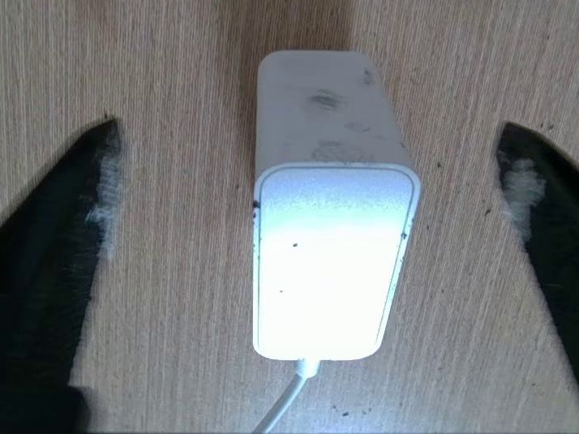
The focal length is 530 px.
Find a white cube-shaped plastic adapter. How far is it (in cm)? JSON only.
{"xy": [335, 181], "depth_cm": 9.7}
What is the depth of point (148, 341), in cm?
18.8
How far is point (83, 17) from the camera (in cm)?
15.1
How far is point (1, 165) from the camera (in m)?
0.166
